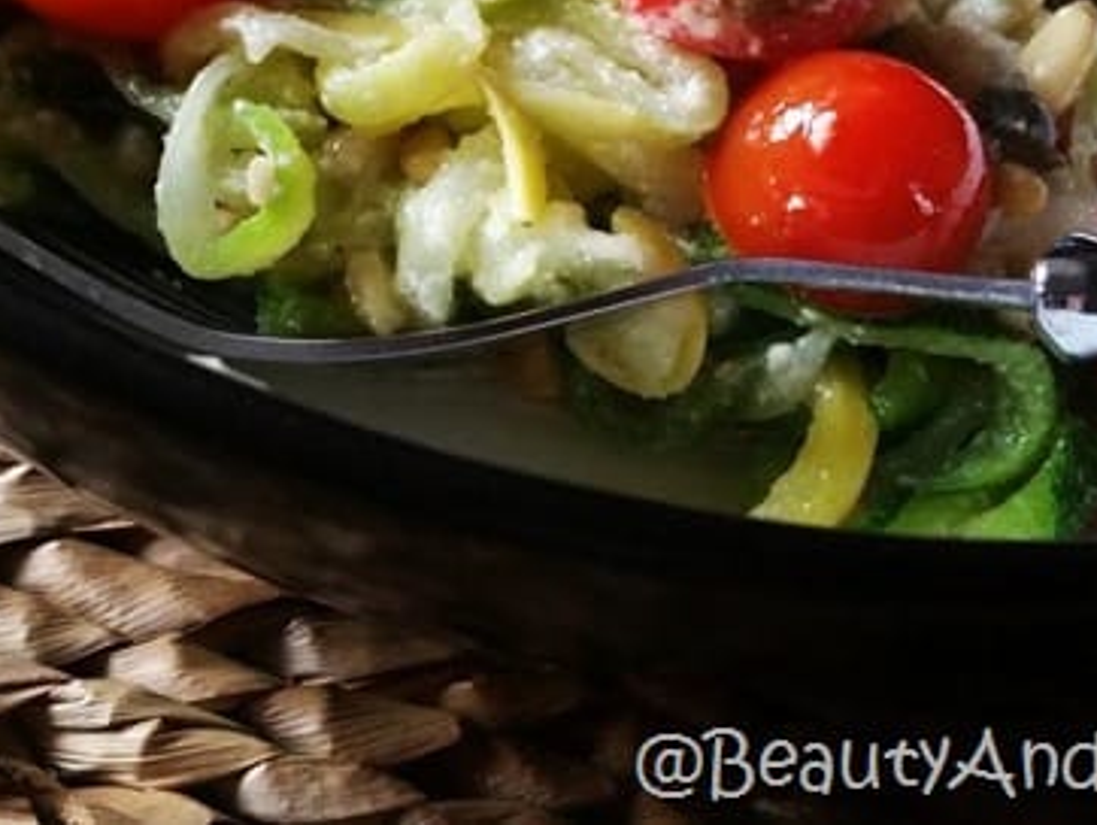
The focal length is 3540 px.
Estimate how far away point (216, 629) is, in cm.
30.9
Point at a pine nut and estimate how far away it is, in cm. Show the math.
Pixel: (1062, 56)
Edge pixels: (1043, 104), (1083, 1)
Apparent span = sqrt((1083 - 1043)^2 + (104 - 1)^2) = 110 px
Actual span ≈ 1.1 cm
Depth = focal length * actual span / apparent span = 3540 * 1.1 / 110 = 35.4 cm
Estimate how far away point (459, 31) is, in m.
0.333
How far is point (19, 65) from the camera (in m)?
0.334
